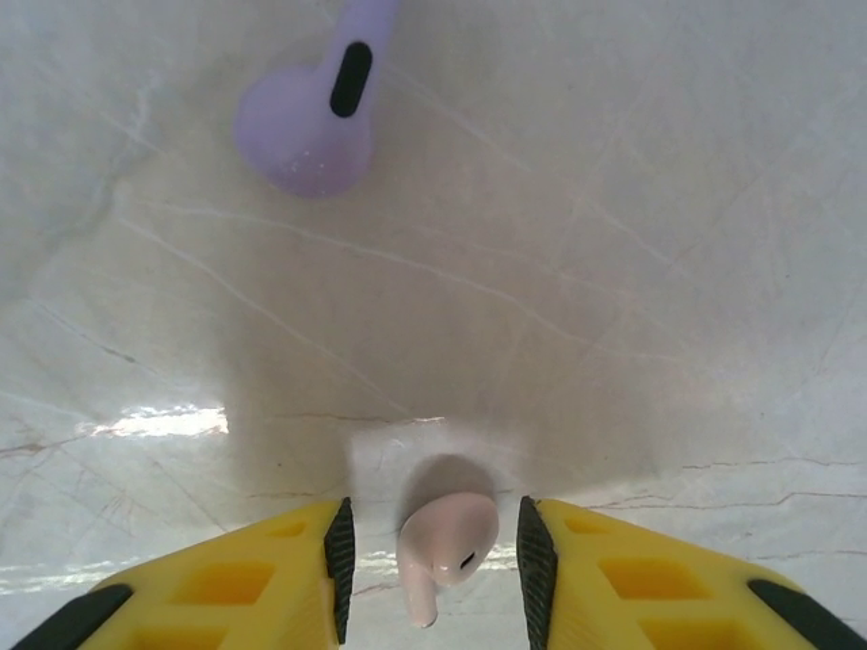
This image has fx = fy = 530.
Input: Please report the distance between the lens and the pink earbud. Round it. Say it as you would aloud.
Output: Nine centimetres
